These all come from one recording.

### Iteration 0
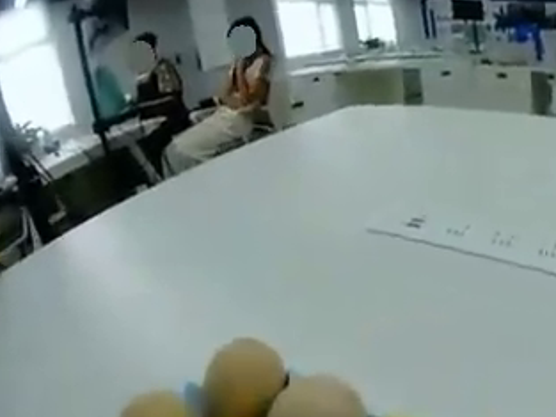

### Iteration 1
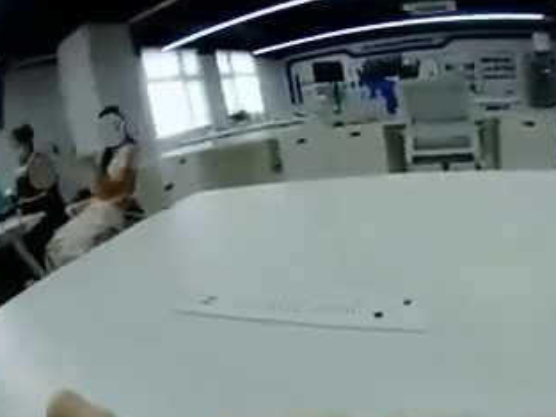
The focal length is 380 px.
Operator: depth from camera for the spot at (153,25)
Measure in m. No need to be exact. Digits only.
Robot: 4.7
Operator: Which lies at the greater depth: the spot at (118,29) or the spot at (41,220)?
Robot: spot at (118,29)
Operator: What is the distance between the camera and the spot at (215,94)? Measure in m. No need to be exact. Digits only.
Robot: 6.2
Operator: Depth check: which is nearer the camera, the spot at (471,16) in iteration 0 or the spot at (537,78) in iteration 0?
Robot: spot at (537,78) in iteration 0
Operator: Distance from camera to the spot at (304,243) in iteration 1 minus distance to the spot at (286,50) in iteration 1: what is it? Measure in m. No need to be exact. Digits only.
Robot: -5.9
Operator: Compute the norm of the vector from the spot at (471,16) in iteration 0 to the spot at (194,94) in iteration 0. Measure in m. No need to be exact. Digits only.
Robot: 4.0
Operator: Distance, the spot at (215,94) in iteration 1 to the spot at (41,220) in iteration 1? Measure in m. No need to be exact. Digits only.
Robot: 4.7
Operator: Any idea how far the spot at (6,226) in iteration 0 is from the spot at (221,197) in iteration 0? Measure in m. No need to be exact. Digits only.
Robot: 2.0
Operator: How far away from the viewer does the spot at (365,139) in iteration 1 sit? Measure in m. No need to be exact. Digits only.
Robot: 2.4
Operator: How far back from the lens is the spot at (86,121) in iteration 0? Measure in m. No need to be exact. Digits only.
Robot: 3.9
